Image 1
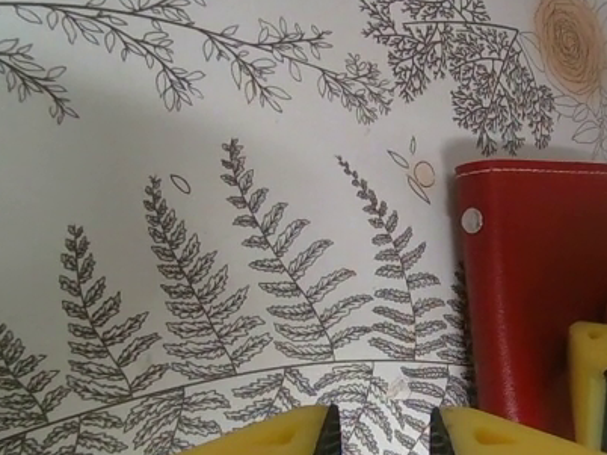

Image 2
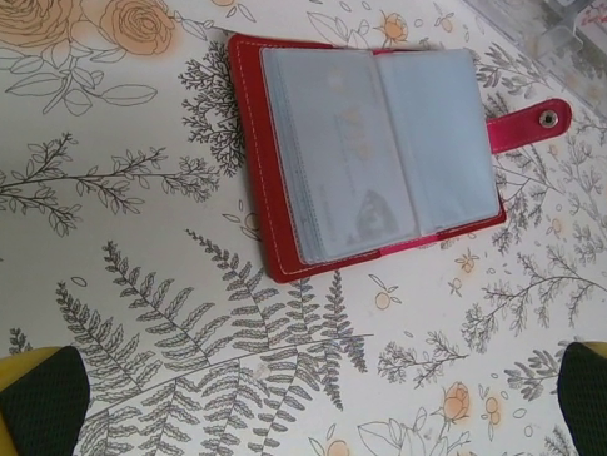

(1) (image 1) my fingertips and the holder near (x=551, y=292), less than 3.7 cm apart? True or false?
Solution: False.
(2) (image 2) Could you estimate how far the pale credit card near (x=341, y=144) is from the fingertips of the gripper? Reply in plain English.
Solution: The distance from the fingertips to the pale credit card near (x=341, y=144) is 13.8 cm.
